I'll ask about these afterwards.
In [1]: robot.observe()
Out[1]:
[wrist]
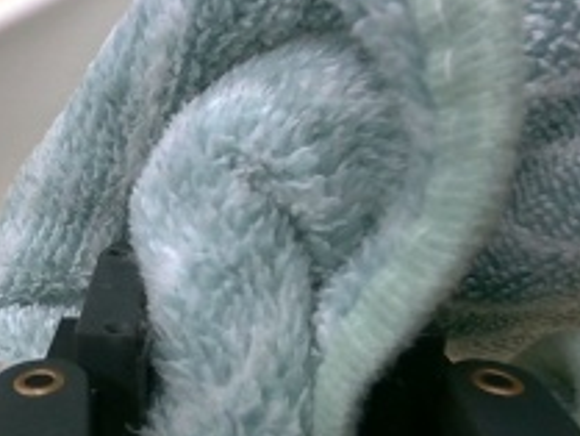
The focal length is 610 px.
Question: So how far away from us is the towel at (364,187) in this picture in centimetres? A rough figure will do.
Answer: 8 centimetres.

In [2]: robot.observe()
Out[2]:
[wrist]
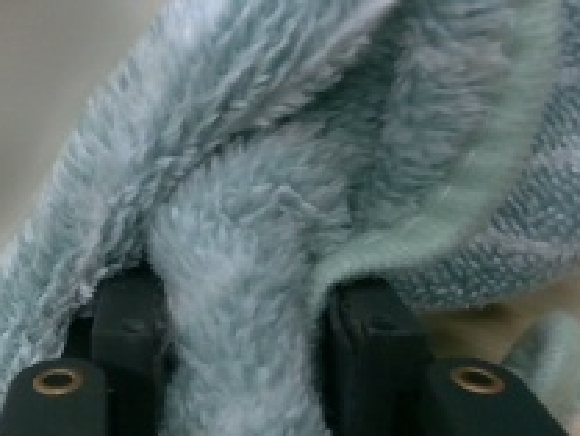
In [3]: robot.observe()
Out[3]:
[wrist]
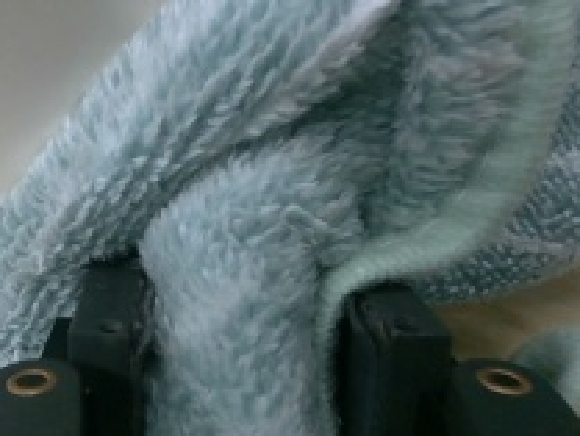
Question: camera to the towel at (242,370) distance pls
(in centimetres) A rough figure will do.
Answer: 8 centimetres.

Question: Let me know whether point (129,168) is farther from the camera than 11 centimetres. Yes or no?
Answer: No.

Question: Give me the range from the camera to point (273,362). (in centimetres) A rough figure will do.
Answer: 8 centimetres.

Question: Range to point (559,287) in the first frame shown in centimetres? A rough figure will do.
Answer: 9 centimetres.

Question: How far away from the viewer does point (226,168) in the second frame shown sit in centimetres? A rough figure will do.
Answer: 8 centimetres.

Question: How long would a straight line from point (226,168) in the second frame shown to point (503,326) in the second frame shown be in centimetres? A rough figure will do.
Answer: 5 centimetres.

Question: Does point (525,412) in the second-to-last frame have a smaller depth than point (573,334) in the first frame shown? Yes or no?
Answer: Yes.

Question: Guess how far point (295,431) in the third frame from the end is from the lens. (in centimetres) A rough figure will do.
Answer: 7 centimetres.

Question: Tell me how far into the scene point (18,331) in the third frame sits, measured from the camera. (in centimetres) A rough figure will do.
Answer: 9 centimetres.

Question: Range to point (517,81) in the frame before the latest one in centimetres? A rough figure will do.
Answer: 8 centimetres.

